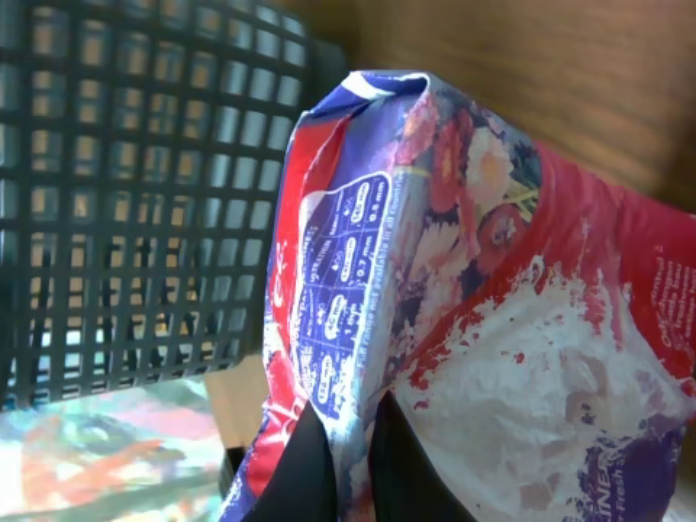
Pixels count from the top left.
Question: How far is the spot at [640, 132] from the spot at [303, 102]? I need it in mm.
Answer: About 268 mm.

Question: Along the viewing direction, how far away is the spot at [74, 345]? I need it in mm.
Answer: Depth: 368 mm.

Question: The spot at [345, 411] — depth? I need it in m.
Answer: 0.077 m, roughly.

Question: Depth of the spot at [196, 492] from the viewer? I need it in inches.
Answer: Somewhere near 45.1 in.

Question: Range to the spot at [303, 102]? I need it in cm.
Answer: Looks like 38.8 cm.

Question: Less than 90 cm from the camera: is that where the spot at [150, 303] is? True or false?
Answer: true

